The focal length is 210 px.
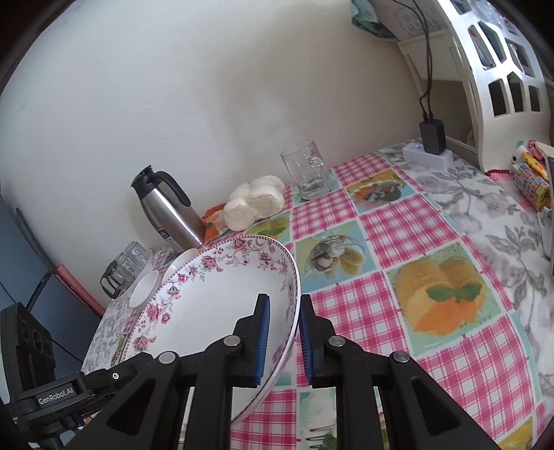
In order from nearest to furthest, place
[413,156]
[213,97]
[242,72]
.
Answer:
[413,156] → [242,72] → [213,97]

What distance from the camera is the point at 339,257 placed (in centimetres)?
30.0

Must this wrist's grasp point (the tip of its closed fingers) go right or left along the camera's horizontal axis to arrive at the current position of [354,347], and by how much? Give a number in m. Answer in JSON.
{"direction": "right", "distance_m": 0.027}

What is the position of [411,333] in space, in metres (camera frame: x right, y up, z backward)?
(0.132, -0.091, -0.173)

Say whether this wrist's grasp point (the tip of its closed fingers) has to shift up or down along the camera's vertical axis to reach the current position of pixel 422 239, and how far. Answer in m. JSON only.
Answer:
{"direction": "up", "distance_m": 0.044}

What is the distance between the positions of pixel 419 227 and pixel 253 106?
488 millimetres

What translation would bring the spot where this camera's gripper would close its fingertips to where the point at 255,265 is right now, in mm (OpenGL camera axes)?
(-23, 18, -51)

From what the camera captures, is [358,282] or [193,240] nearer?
[358,282]

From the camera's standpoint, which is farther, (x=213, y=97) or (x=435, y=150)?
(x=213, y=97)

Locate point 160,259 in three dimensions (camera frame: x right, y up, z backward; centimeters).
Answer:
(-43.0, -5.5, -67.1)

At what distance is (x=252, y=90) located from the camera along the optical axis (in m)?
0.448

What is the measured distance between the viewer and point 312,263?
0.318m

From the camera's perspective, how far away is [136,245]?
0.689 m

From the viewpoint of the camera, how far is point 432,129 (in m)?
0.276

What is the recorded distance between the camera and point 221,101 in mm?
465

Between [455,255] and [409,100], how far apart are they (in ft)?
1.615

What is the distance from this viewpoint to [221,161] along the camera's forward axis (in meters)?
0.577

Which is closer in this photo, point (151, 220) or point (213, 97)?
point (213, 97)

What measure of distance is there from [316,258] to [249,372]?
26.6 centimetres

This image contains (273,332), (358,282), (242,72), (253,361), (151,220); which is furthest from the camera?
(151,220)

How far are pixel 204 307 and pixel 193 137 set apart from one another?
1.762 feet

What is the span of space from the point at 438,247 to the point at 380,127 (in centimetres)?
42.8

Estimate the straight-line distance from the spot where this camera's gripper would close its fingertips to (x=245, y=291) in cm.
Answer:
5.4

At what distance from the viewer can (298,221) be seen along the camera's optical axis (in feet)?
1.357

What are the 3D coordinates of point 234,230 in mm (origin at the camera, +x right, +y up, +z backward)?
(-112, 34, -506)

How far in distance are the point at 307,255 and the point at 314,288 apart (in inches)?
2.70

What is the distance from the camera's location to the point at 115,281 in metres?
0.648
